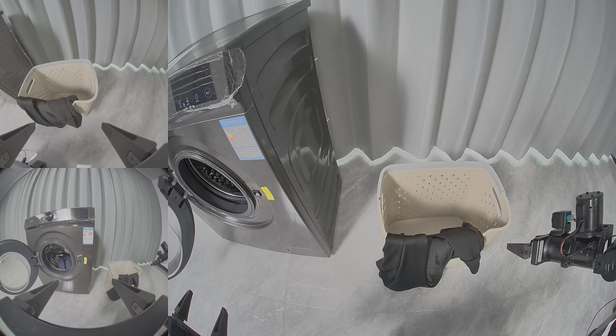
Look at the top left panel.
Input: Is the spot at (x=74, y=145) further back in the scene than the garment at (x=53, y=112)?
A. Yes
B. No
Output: A
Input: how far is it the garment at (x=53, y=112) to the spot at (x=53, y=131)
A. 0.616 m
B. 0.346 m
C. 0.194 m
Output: B
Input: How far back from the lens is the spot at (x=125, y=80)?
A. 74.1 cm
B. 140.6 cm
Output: A
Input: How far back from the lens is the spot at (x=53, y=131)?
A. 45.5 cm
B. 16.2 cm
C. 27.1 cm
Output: A
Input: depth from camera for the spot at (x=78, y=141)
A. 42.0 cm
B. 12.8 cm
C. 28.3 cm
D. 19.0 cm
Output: A
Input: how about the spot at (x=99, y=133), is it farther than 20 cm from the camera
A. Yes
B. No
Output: A
